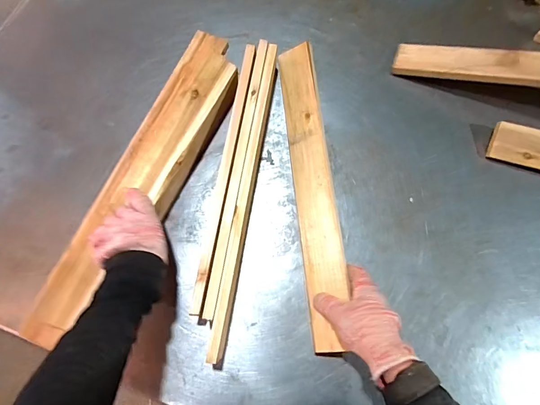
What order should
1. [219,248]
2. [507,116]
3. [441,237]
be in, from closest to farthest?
1. [219,248]
2. [441,237]
3. [507,116]

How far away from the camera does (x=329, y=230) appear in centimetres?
50.7

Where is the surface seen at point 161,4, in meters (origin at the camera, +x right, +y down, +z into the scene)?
(-0.208, -0.378, 0.668)

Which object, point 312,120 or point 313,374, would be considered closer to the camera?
point 313,374

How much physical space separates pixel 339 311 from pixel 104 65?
1.891ft

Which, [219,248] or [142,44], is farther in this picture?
[142,44]

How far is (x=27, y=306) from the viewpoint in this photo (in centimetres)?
50.6

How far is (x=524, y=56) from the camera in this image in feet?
1.809

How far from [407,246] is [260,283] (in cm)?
23.4

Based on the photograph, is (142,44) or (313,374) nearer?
(313,374)

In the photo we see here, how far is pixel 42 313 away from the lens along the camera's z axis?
49.0 cm

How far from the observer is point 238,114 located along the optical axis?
0.537 metres

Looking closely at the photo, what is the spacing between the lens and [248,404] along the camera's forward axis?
48.4cm

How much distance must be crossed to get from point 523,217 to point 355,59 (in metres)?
0.381

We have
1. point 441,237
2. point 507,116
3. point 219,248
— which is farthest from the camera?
point 507,116

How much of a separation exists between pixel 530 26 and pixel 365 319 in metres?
0.675

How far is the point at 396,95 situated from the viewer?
2.032 ft

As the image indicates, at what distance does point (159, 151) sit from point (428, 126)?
449mm

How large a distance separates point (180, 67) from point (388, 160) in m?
0.387

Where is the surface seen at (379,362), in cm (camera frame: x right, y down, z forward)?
(12.2, 17.8, 39.0)

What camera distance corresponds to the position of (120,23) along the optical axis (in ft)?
2.149

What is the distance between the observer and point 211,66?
1.927 ft

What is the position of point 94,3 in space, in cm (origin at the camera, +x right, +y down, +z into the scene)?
(-33.0, -37.4, 65.8)
